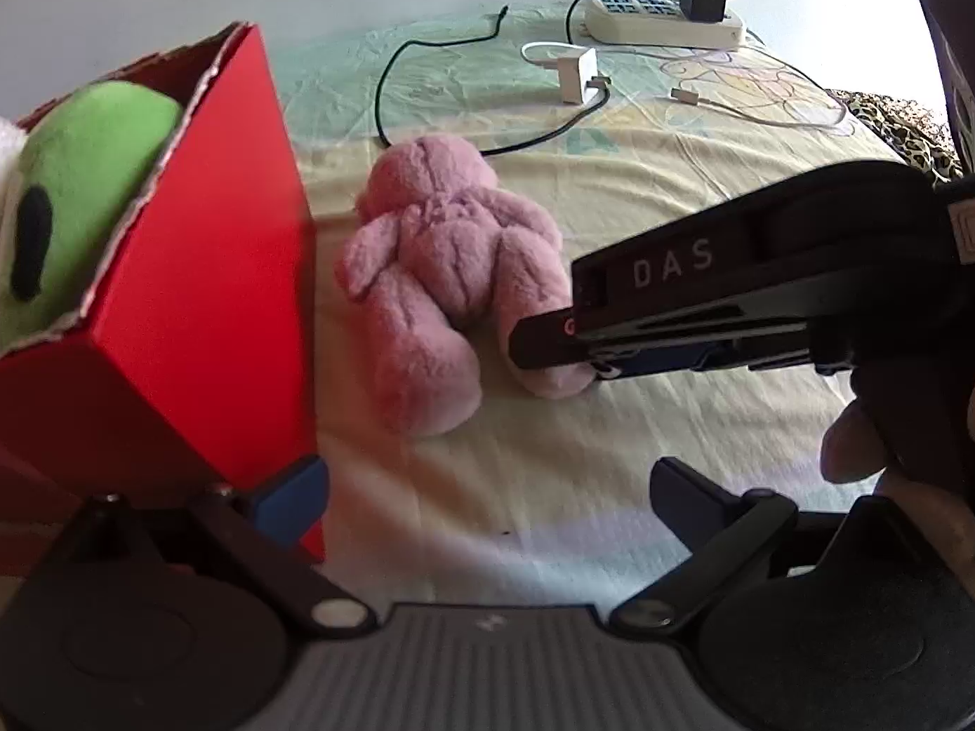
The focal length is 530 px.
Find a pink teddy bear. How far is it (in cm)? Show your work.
Position in the image: (445, 245)
Edges: (361, 305), (560, 247)
Apparent size = √((560 − 361)² + (305 − 247)²) = 207 px
Actual size ≈ 8.6 cm
Distance = focal length × actual size ÷ apparent size = 530 × 8.6 ÷ 207 = 22.0 cm
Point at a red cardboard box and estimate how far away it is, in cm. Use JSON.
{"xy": [176, 381], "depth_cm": 9.7}
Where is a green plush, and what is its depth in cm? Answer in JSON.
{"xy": [90, 153], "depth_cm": 9.7}
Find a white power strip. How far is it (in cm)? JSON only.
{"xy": [613, 17], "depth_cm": 43.1}
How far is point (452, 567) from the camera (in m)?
0.164
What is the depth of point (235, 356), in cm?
13.5
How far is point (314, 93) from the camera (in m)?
0.420
